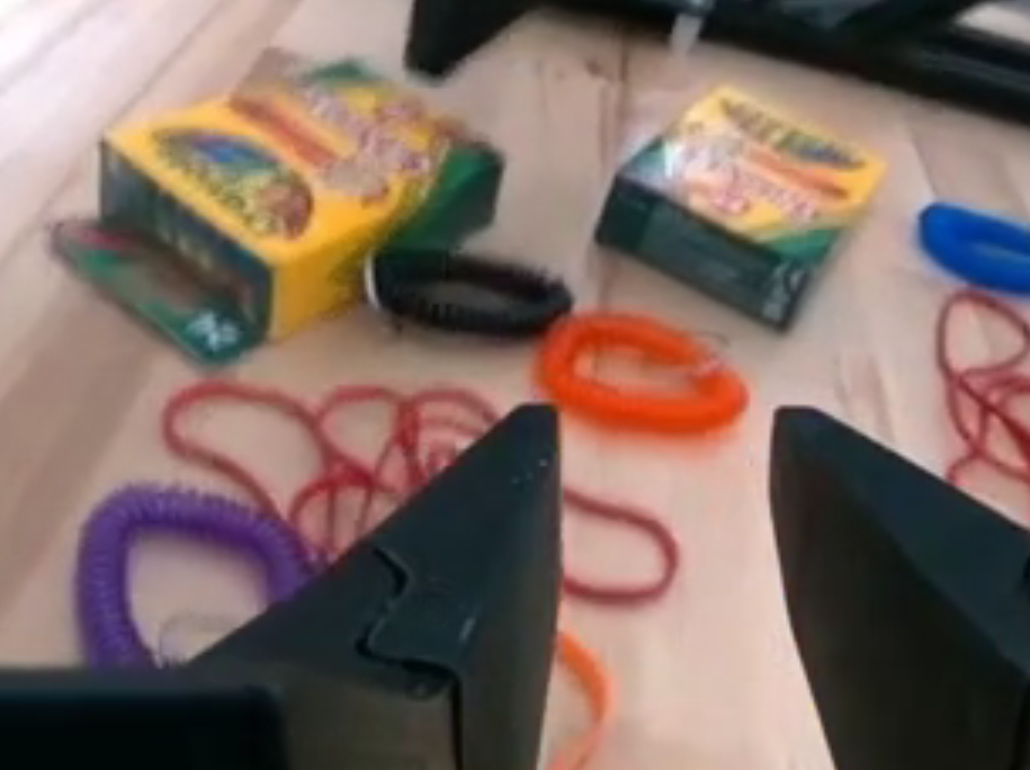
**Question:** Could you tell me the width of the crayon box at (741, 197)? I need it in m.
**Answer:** 0.072 m

